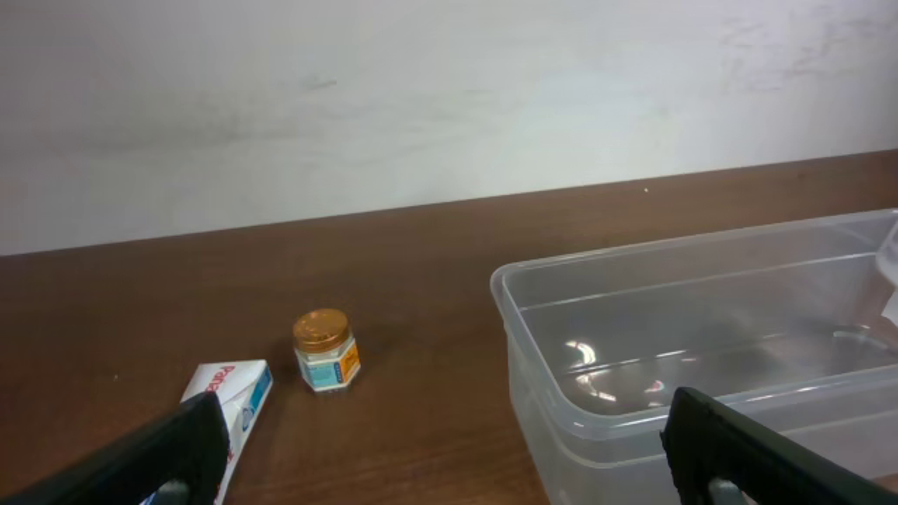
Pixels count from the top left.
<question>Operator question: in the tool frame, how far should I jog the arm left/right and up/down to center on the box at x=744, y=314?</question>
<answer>To line the gripper up with the box at x=744, y=314 in its own frame, it should move 21.9 cm to the right and 11.7 cm down.</answer>
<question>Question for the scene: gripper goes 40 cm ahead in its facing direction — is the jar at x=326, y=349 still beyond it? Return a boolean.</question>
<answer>false</answer>
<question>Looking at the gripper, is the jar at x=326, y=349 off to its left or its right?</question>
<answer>Looks like left.</answer>
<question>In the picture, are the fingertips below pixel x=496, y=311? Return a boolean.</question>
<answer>True.</answer>
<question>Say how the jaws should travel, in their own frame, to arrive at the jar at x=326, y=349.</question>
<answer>Go 8.7 cm to the left, 12.8 cm down and 18.5 cm forward.</answer>
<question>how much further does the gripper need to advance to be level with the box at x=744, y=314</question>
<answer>Approximately 21.2 cm.</answer>
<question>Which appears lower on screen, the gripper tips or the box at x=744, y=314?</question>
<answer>In the image, the gripper tips appear lower than the box at x=744, y=314.</answer>
